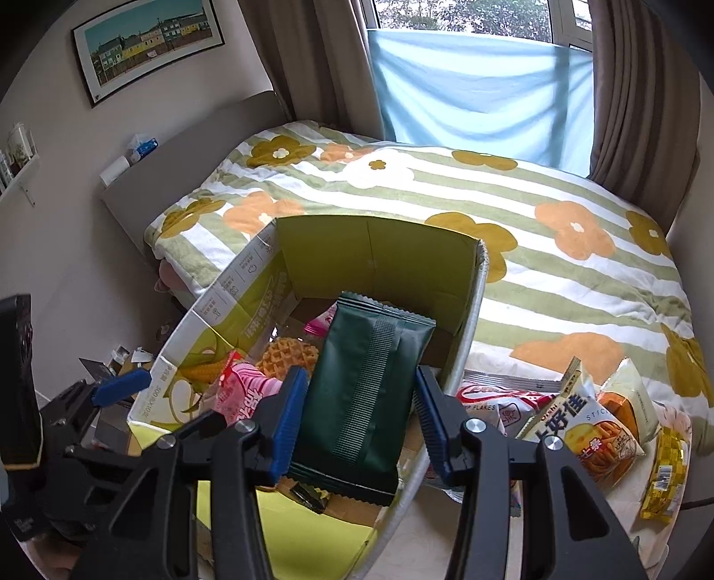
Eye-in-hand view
- camera depth of the dark green packet at (366, 393) (metres): 0.100
- viewer distance to the flowered bed at (446, 179) (metres): 0.793
- farther of point (293, 339) and point (299, 115): point (299, 115)
- the dark green packet at (366, 393) ↔ the flowered bed at (446, 179) distance (metres): 0.869
- measured depth of point (144, 323) (metres): 0.889
